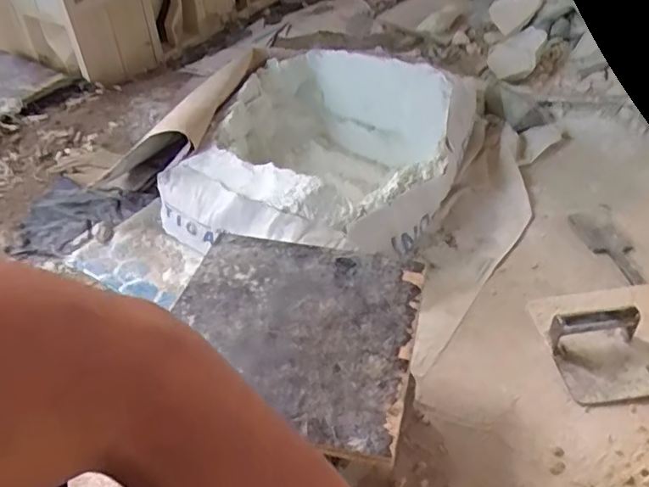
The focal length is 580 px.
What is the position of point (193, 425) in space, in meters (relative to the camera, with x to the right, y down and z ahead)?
(-0.051, 0.071, 0.225)

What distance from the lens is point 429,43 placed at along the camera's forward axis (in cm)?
145.4

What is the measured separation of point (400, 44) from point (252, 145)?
631mm

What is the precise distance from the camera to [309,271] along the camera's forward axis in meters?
0.62

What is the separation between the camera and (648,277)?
0.82 meters

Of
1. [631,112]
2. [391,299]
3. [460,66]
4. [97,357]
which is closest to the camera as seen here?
[97,357]

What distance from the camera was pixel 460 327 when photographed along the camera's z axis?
2.507 feet

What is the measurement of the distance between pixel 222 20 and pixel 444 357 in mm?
1315

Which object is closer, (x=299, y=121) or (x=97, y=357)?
(x=97, y=357)

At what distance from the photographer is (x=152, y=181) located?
3.245ft

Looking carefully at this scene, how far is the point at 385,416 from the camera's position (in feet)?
1.59

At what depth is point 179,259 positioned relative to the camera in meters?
0.86

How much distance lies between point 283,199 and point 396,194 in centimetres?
16.3

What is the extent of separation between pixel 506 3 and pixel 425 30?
0.700 ft

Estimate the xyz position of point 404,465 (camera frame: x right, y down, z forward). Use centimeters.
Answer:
(8.8, 24.5, 63.4)

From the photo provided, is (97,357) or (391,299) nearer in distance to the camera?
(97,357)

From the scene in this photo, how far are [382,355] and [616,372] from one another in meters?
0.34

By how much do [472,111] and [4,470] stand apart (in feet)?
3.14

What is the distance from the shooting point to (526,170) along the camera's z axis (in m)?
1.04

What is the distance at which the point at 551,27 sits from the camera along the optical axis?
52.70 inches

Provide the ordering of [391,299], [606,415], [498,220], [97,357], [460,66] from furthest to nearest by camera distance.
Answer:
[460,66] → [498,220] → [606,415] → [391,299] → [97,357]

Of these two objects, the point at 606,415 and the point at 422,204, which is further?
the point at 422,204

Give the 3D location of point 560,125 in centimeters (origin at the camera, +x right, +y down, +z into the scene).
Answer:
(46.3, -23.3, 113.1)
